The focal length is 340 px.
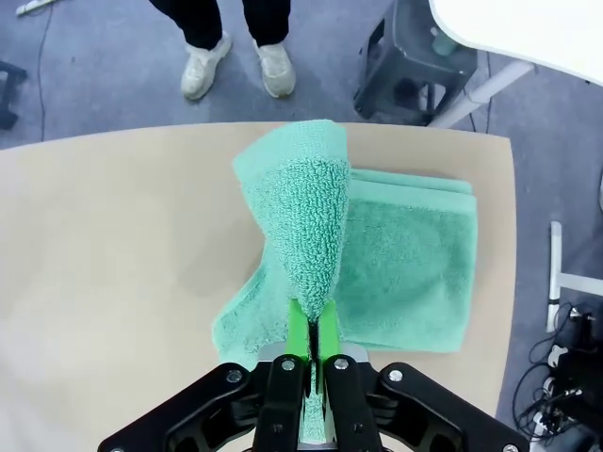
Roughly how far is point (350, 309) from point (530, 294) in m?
1.345

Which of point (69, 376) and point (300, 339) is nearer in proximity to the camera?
point (300, 339)

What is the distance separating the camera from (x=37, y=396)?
336mm

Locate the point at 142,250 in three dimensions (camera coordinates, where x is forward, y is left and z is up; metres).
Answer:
(0.339, 0.171, -0.018)

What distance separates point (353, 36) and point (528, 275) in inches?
49.13

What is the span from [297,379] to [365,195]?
0.247 m

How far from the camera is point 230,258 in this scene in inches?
13.41

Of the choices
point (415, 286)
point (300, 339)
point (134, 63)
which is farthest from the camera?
point (134, 63)

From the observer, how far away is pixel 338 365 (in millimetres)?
106

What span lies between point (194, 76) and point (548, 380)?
2.022 metres

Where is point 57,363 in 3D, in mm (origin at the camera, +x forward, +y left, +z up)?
(337, 315, -167)

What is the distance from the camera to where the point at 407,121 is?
3.962 ft

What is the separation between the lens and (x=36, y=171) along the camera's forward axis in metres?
0.336

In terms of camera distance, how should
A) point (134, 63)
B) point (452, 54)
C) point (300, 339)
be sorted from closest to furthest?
point (300, 339) → point (452, 54) → point (134, 63)

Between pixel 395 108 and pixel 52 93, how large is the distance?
1547 mm

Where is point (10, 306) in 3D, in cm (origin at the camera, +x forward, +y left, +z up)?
(33.5, 39.8, -9.9)

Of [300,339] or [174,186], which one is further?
[174,186]

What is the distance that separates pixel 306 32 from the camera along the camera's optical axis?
1.221m

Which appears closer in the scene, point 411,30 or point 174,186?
point 174,186

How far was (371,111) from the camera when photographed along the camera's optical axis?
3.917ft

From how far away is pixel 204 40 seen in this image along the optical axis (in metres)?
0.995

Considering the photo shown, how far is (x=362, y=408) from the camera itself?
0.286 feet

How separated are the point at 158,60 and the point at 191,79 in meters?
0.257
